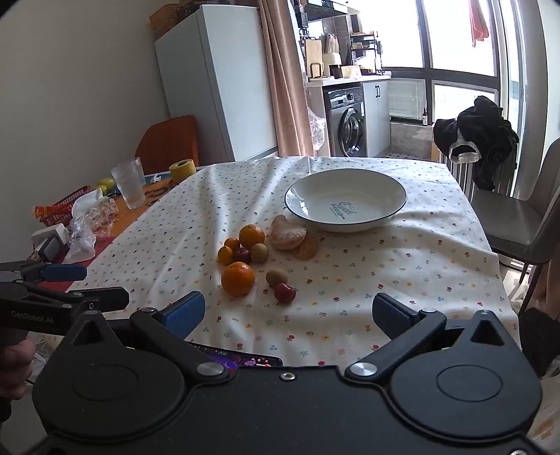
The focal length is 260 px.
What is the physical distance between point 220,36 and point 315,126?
860mm

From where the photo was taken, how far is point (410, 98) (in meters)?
2.426

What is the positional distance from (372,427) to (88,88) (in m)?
1.651

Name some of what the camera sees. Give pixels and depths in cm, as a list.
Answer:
- flowered cloth (350, 280): 31.6 cm
- fridge (216, 81): 103.8 cm
- washing machine (348, 120): 193.7 cm

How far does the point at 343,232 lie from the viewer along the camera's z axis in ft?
1.219

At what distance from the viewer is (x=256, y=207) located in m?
0.505

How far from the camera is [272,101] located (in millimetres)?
1332

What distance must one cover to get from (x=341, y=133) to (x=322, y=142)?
266 millimetres

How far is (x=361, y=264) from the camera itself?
1.104 feet

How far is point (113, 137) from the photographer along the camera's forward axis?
1.174 metres

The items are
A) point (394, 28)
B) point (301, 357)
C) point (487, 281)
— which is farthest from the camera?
point (394, 28)

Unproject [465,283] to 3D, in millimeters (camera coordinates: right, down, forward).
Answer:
(223, 66, 268)

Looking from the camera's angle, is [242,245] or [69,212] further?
[69,212]

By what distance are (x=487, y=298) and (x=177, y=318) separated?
1.064 ft

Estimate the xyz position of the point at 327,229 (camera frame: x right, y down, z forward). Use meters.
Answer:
(0.057, -0.002, 0.374)

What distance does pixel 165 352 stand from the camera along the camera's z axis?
0.061 metres

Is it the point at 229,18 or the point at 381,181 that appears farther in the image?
the point at 229,18

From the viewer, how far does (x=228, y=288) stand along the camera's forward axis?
0.315 m
